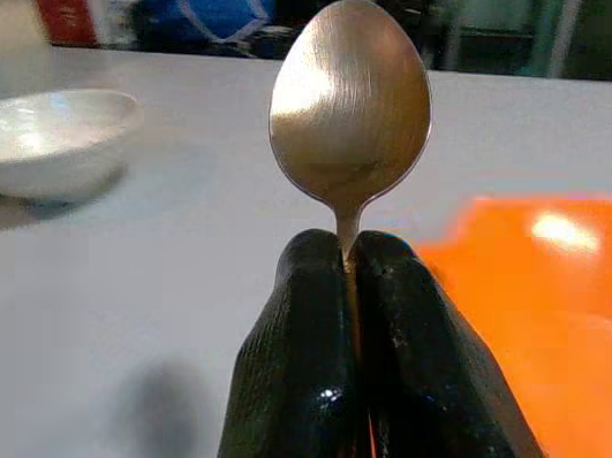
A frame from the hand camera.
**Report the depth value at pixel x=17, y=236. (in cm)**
The depth is 34.1 centimetres.

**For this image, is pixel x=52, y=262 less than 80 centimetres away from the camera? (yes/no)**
yes

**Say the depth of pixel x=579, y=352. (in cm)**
21.9 centimetres from the camera.

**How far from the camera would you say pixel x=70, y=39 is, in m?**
It's 0.946 metres away.

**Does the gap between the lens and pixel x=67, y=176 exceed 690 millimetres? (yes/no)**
no

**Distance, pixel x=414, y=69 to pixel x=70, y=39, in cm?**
Roughly 103.4 centimetres in a straight line.

